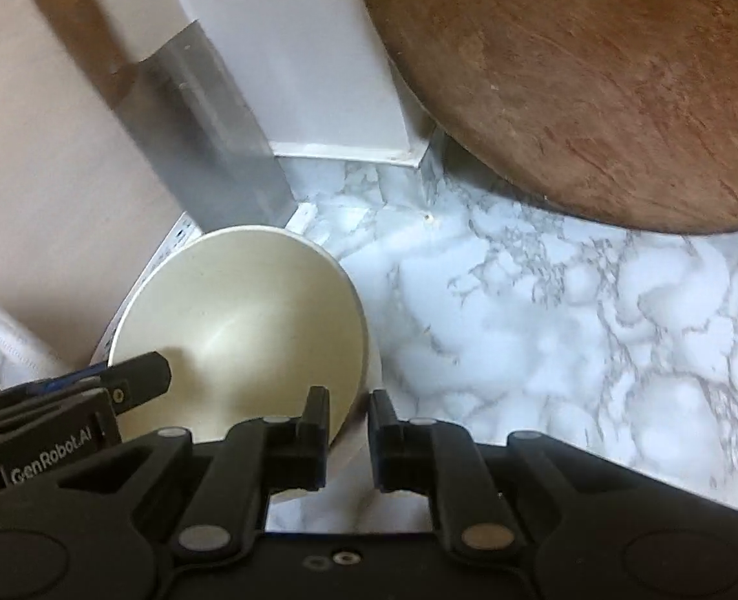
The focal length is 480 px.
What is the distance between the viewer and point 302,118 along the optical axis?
36.0 cm

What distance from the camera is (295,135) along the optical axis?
381 mm

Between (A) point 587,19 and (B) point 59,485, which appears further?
(A) point 587,19

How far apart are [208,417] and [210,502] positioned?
13.5cm

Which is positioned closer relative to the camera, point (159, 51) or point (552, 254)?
point (159, 51)

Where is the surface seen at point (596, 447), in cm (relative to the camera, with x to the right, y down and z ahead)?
(13.8, 8.9, 26.1)

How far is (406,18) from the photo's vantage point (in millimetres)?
236

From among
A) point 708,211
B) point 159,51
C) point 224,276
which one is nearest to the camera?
point 224,276

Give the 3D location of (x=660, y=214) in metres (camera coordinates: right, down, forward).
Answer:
(0.218, -0.062, 0.309)

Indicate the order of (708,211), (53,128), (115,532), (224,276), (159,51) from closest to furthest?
(115,532) → (224,276) → (53,128) → (159,51) → (708,211)

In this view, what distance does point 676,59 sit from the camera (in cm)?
20.3

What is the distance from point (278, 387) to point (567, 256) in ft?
0.804

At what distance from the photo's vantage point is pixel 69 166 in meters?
0.247

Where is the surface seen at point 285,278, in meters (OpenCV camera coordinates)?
(-0.033, -0.008, 0.191)

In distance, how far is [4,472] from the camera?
0.254 ft

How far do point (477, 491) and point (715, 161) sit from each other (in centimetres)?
30.5

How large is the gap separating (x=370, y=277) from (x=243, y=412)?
7.77 inches

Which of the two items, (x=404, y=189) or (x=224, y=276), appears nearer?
(x=224, y=276)

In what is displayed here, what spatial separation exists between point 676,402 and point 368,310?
228 millimetres

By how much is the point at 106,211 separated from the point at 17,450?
0.239 meters

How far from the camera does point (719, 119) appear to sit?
222mm

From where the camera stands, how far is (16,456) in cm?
8.3

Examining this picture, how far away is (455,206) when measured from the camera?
1.279 feet
